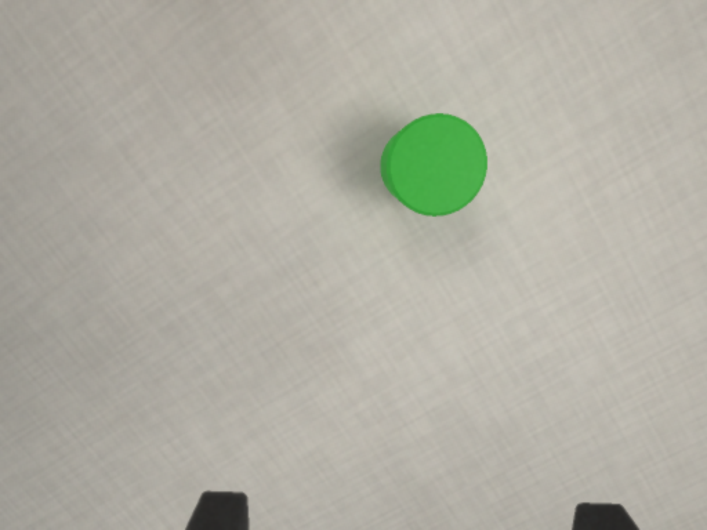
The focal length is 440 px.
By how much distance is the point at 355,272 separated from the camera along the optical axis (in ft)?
0.718

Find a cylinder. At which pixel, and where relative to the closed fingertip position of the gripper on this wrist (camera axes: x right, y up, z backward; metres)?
(435, 164), offset (0.018, 0.087, -0.070)

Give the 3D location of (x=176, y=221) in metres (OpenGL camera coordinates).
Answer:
(-0.086, 0.021, -0.214)

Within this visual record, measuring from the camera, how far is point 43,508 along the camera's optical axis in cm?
25.1

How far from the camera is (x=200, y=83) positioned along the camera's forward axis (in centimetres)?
20.0

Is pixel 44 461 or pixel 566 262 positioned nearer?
pixel 566 262

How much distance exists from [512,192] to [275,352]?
0.464ft

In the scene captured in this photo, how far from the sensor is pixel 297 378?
0.760ft

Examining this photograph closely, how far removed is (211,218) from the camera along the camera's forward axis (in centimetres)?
21.4

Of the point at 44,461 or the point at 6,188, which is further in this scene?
the point at 44,461

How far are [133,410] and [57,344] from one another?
5.1 centimetres

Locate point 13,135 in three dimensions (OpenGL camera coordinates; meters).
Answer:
(-0.158, 0.060, -0.206)

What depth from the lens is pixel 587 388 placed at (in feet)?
0.758

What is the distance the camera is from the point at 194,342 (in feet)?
0.747

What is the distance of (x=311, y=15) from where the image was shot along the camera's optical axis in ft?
0.635

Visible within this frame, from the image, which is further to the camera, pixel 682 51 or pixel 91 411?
pixel 91 411

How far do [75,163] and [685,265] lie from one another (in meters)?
0.296

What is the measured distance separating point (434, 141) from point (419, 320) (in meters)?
0.099
